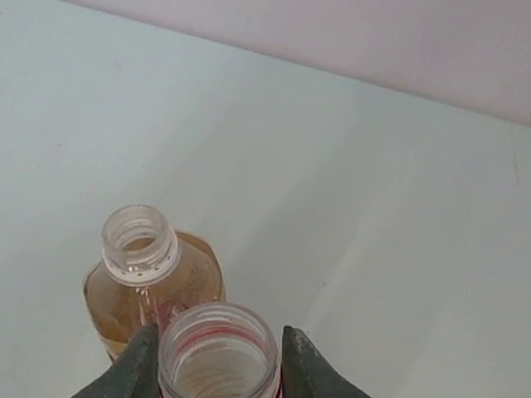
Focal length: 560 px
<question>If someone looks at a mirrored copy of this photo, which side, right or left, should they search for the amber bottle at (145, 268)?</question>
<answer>Right</answer>
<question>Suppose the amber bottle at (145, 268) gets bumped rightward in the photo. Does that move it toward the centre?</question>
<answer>Yes</answer>
